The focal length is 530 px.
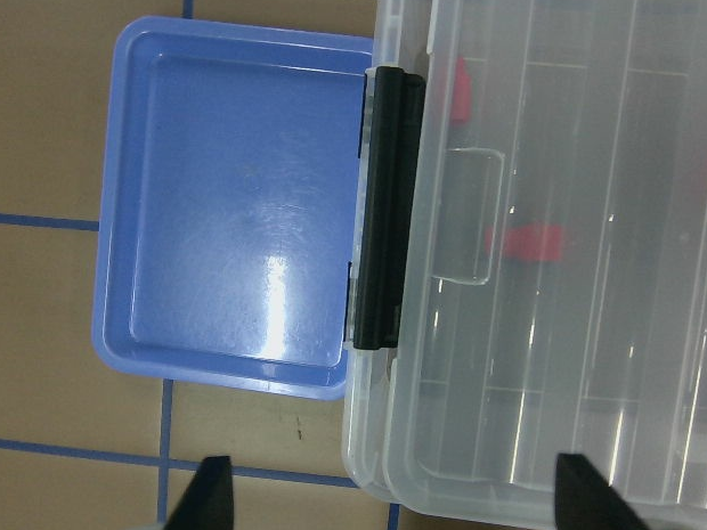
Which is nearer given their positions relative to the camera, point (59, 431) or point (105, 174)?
point (105, 174)

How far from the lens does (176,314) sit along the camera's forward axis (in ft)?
1.739

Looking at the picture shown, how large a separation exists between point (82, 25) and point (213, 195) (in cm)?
20.8

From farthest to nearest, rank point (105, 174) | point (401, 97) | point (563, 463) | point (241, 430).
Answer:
point (241, 430), point (105, 174), point (401, 97), point (563, 463)

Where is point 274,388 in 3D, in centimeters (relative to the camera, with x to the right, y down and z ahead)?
(-7.6, 11.8, 50.6)

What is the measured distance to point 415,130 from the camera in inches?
13.21

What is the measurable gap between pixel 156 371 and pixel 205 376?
0.158ft

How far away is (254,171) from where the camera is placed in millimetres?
512

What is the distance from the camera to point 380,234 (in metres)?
0.334

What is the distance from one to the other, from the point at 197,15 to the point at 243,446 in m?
0.426

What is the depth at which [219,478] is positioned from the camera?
0.428 ft

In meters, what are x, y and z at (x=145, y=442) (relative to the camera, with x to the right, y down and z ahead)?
(-0.215, 0.184, 0.545)

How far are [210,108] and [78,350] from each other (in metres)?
0.280

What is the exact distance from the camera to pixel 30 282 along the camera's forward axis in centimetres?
54.0

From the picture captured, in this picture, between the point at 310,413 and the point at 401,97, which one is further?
the point at 310,413

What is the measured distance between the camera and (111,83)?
19.50 inches

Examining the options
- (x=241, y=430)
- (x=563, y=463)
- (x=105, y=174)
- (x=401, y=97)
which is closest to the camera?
(x=563, y=463)

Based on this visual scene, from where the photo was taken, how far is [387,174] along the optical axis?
0.332m

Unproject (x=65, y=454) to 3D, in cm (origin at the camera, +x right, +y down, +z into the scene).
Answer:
(-30.2, 19.9, 55.3)

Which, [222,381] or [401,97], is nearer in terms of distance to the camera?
[401,97]

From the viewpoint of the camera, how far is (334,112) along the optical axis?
0.502 m

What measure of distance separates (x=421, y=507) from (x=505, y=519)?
5.5cm

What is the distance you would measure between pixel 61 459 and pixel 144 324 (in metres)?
0.176
